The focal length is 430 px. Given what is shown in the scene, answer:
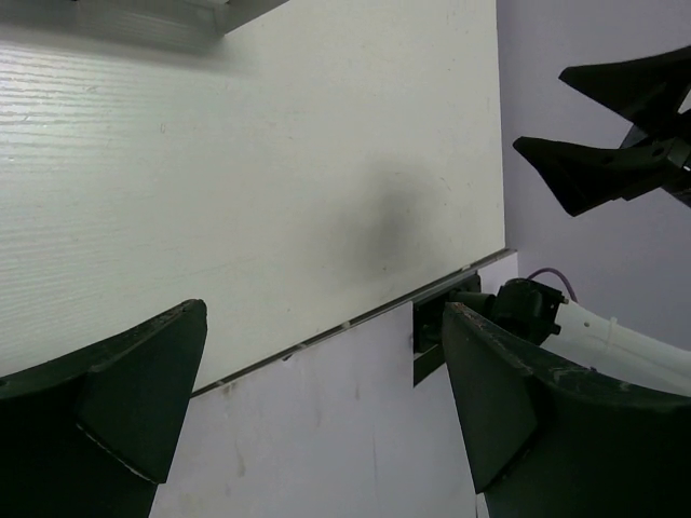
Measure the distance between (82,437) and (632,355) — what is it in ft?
1.881

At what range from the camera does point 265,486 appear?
1.280ft

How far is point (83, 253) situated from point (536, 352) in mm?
275

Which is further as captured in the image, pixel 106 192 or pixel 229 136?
pixel 229 136

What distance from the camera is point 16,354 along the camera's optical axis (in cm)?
24.8

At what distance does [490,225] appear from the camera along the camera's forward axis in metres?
0.754

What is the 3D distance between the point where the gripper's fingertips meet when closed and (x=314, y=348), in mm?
289

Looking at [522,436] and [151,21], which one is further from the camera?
[151,21]

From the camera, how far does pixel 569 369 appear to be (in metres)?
0.085

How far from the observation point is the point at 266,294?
1.263ft

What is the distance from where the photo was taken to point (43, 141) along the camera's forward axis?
0.253 m

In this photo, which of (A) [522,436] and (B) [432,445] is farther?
(B) [432,445]

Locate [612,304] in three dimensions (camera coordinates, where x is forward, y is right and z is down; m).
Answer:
(0.756, 0.496, 0.075)

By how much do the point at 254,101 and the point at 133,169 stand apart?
0.409 ft

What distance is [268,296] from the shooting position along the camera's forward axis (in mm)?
386

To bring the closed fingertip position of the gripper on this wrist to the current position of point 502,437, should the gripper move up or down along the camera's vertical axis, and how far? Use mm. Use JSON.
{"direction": "down", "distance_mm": 22}

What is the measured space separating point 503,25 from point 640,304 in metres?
0.554

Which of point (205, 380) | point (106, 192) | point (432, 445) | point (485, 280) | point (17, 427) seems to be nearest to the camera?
point (17, 427)

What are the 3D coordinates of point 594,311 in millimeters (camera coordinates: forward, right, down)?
(778, 476, 89)

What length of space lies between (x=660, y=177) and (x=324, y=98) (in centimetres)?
29.3

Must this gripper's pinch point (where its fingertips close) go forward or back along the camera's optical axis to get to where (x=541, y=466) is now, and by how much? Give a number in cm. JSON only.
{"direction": "back", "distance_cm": 7.3}

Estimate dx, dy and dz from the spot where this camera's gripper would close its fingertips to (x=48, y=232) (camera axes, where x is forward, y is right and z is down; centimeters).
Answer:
(10.7, -17.2, -3.6)

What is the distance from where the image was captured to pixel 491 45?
72.4cm

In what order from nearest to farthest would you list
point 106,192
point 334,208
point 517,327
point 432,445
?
1. point 106,192
2. point 334,208
3. point 517,327
4. point 432,445

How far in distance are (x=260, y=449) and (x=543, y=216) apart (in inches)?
26.49

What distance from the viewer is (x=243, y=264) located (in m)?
0.365

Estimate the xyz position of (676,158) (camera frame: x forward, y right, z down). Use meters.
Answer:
(0.265, 0.215, -0.067)
